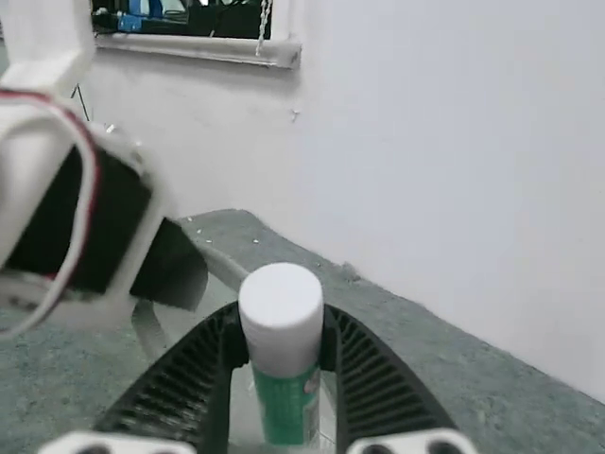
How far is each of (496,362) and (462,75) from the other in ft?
0.85

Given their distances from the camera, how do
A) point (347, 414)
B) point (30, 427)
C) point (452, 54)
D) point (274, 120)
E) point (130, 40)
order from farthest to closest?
point (130, 40) → point (274, 120) → point (452, 54) → point (30, 427) → point (347, 414)

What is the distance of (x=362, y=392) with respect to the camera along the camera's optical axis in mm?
89

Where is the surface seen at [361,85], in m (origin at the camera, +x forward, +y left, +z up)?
(0.469, -0.055, 0.156)

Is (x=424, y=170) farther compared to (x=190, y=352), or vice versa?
(x=424, y=170)

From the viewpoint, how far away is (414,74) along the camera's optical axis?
42.4cm

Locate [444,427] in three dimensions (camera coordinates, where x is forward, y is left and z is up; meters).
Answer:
(0.078, -0.024, -0.037)

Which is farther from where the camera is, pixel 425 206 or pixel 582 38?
pixel 425 206

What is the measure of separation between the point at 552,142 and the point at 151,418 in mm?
368

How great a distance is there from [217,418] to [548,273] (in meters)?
0.37

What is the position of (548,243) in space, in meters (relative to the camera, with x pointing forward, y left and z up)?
(0.368, -0.204, -0.014)

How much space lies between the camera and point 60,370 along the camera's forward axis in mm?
349

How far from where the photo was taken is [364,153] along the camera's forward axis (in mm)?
486

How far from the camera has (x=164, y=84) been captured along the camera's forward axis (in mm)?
740

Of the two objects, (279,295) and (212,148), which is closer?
(279,295)

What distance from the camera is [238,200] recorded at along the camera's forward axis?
678 millimetres

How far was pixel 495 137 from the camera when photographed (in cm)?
38.2

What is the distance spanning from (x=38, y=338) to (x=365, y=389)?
1.253ft

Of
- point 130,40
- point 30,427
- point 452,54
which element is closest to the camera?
point 30,427

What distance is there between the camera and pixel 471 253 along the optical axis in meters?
0.42

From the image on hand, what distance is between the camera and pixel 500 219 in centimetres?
39.4

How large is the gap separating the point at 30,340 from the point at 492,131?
44.3 centimetres
